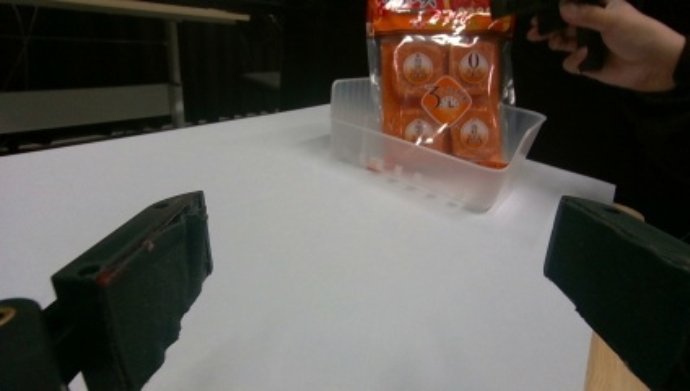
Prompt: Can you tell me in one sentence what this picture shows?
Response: Between two dark gripper jaws, a shiny orange packet stands in a translucent plastic tray on a white surface, with a person's hand at the upper right.

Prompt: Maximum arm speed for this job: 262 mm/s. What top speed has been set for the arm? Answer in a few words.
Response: 262 mm/s

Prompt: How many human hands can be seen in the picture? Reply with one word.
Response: One

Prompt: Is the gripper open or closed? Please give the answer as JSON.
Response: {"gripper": "open"}

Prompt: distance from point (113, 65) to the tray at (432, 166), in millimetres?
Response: 1881 mm.

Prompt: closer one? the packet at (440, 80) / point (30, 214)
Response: Point (30, 214).

